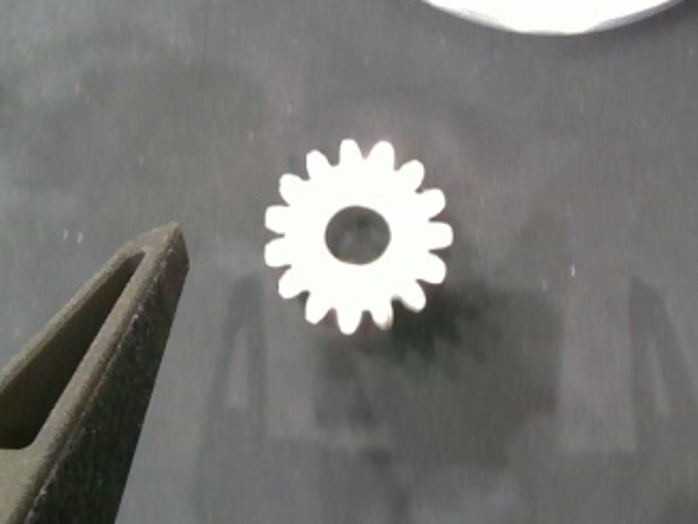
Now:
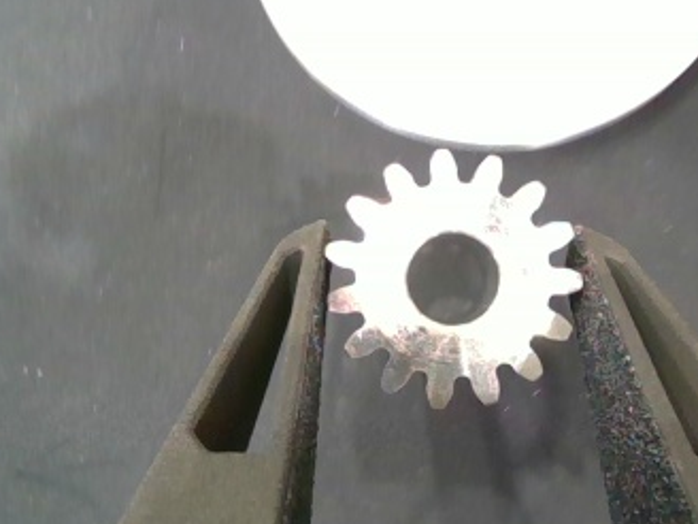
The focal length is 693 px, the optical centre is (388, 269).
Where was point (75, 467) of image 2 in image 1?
hidden
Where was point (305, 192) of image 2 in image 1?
[349, 67]
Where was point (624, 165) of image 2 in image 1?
[668, 51]
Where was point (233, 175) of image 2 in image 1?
[276, 47]
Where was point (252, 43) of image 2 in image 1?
out of view
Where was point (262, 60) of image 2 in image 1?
out of view
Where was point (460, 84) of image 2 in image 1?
out of view
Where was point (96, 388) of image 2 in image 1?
hidden
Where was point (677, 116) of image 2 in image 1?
out of view
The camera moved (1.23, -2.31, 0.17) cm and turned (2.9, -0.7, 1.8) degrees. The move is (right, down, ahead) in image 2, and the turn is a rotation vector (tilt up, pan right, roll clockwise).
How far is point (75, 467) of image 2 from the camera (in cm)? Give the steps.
Match in image 1: hidden, so can't triangulate
Depth ~ 17.2 cm
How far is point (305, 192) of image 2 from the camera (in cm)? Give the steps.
Match in image 1: (349, 67)
Lens distortion: small
Corrected for the turn = (349, 67) rotated by (-2.9, 0.7, -1.8) degrees = (352, 106)
Disparity in y = 106 - 192 = -86 px
Pixels from centre = 106 - 269 = -163 px
Depth = (focal length * move down - pixels from centre * move ahead) / disparity = (693 * (-2.31) - (-163) * 0.17) / (-86) = (-1600.83 - (-27.71)) / (-86) = -1573.12 / (-86) = 18.3 cm
